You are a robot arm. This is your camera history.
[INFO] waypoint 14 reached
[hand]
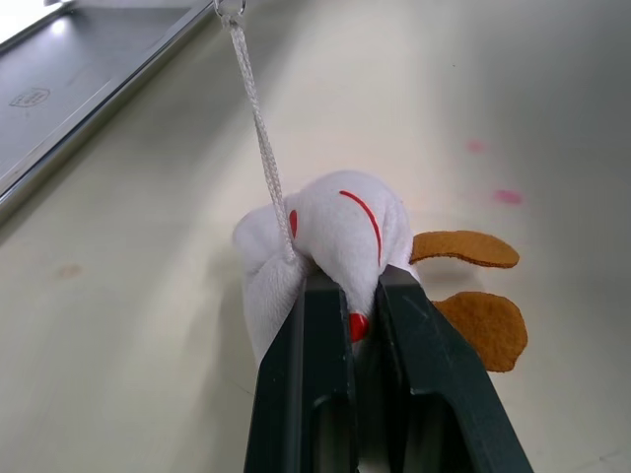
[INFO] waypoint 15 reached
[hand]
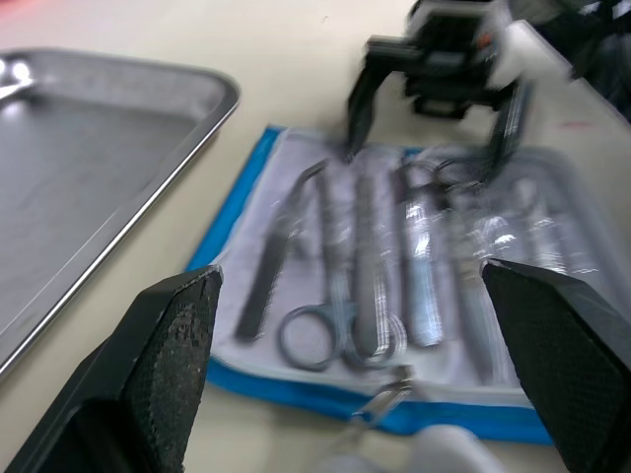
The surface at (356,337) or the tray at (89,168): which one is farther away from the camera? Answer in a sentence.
Looking at the surface at (356,337) and the tray at (89,168), the one further back is the tray at (89,168).
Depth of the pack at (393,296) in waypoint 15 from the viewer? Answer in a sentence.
The depth of the pack at (393,296) in waypoint 15 is 0.163 m.
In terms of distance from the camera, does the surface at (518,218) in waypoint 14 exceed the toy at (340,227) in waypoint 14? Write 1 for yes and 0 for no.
1
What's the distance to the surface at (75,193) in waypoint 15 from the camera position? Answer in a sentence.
Relative to the camera, the surface at (75,193) in waypoint 15 sits at a depth of 0.226 m.
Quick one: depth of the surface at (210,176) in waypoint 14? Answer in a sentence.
Looking through the camera, the surface at (210,176) in waypoint 14 is about 0.171 m away.
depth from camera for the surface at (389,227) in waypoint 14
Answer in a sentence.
Along the camera's viewing axis, the surface at (389,227) in waypoint 14 is 0.094 m out.
